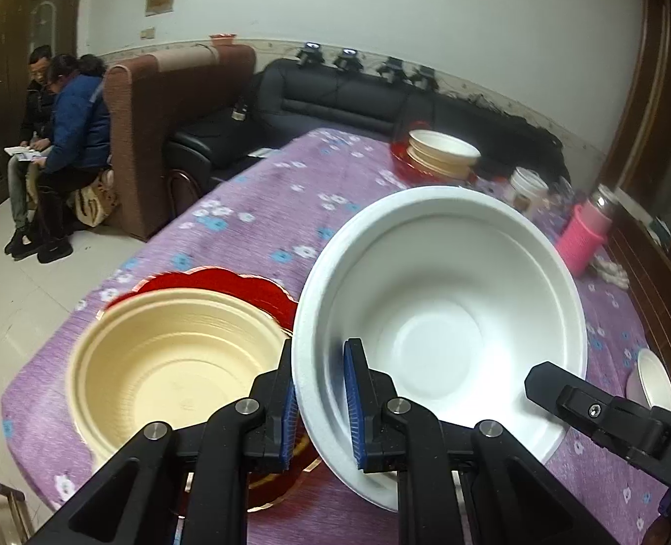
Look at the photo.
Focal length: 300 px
How far is the spot at pixel column 162, row 109 from me, looking through this camera? Answer in a sentence. -> The distance between the lens and the spot at pixel column 162, row 109 is 1045mm.
How far is the cream plastic bowl seen at column 173, row 365 away from the large white bowl seen at column 440, row 325? Answer in a sentence. -> In the real scene, the cream plastic bowl seen at column 173, row 365 and the large white bowl seen at column 440, row 325 are separated by 186mm, point to point.
Would you say the spot at pixel column 360, row 403 is behind the large white bowl seen at column 440, row 325, depth-wise, from the camera's view? -> No
depth check: the cream plastic bowl seen at column 173, row 365 vs the spot at pixel column 323, row 172, which is farther
Answer in a sentence. -> Checking the cream plastic bowl seen at column 173, row 365 against the spot at pixel column 323, row 172, the farther from the camera turns out to be the spot at pixel column 323, row 172.
Which is nearer to the camera, would you say: the spot at pixel column 310, row 335 or the spot at pixel column 185, row 228? Answer in a sentence. -> Weighing the spot at pixel column 310, row 335 against the spot at pixel column 185, row 228 for camera distance, the nearer is the spot at pixel column 310, row 335.
What is the depth value of the spot at pixel column 473, row 66? Answer in a sentence. -> The range from the camera to the spot at pixel column 473, row 66 is 1295mm.
Is the separation between the spot at pixel column 374, row 449 and the camera under 90mm? -> Yes
How far from the spot at pixel column 162, row 109 is the spot at pixel column 310, row 335? Answer in a sentence. -> Going straight from the spot at pixel column 310, row 335 to the spot at pixel column 162, row 109 covers 1417mm.
